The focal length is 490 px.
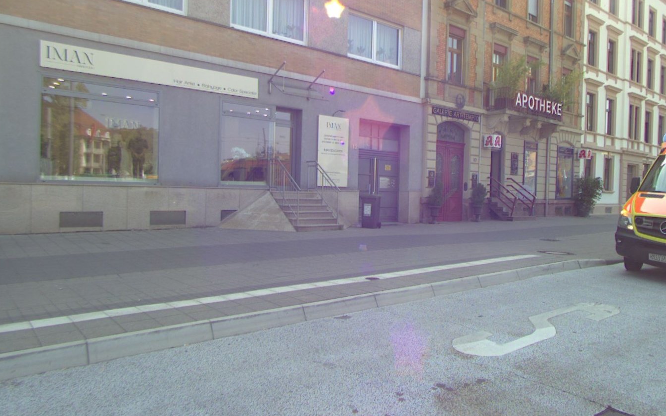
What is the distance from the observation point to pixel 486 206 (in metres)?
21.3

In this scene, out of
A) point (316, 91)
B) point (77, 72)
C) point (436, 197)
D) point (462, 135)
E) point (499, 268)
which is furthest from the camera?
point (462, 135)

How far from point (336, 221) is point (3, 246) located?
793 centimetres

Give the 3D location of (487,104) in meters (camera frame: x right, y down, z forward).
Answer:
(6.67, -4.31, 20.92)

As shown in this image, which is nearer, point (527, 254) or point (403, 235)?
point (527, 254)

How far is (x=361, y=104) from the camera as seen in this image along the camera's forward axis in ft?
55.0

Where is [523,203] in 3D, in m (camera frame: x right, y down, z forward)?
(9.07, -0.21, 23.07)

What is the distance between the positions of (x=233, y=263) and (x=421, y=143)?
12.1 m

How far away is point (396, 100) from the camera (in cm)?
1774

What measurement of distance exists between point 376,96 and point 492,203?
7724 mm

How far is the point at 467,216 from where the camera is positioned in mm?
20457

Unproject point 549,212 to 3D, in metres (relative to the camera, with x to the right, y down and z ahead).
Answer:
(10.88, 0.21, 24.33)

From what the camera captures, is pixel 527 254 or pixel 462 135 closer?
pixel 527 254

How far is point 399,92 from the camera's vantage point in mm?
17739

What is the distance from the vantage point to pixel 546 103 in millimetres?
21825

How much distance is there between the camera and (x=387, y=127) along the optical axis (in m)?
18.2

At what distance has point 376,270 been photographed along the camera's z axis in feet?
23.6

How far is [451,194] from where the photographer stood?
59.8 ft

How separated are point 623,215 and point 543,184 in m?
16.7

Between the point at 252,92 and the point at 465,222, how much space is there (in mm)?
9557

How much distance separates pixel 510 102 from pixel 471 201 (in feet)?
14.2

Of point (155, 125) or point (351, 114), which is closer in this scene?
point (155, 125)

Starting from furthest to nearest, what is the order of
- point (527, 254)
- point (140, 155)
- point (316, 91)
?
point (140, 155) > point (316, 91) > point (527, 254)
